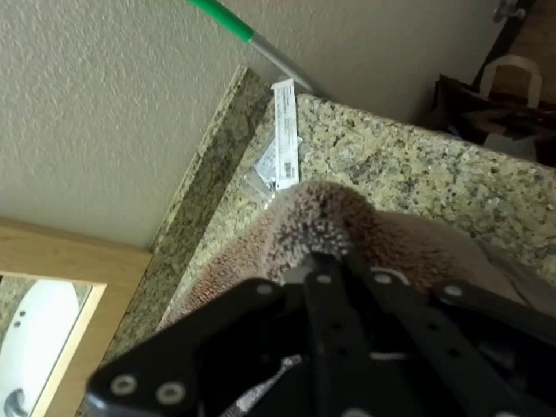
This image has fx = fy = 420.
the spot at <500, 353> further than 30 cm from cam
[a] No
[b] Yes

a

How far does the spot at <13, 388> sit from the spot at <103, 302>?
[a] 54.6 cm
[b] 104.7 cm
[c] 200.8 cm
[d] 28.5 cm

a

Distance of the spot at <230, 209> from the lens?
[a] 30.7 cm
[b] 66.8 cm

b

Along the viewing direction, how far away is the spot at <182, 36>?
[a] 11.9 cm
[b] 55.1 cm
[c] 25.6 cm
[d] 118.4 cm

b

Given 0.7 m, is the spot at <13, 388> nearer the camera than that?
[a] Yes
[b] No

b

